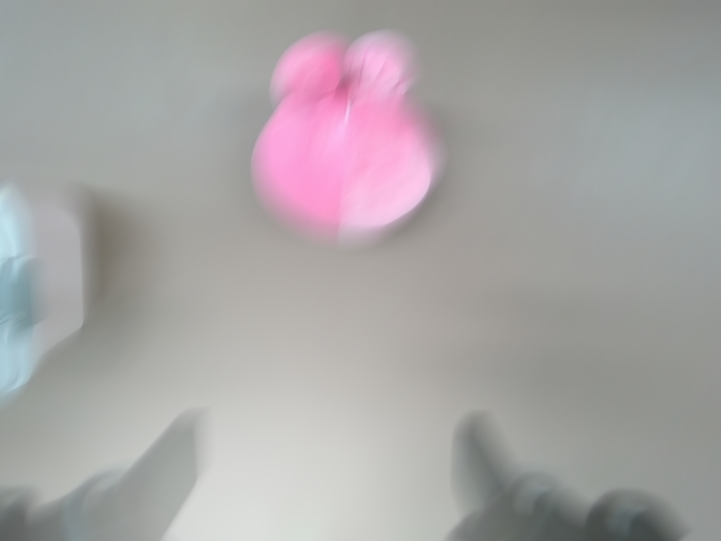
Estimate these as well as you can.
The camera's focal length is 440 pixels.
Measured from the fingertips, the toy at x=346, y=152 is 27.5 cm away.
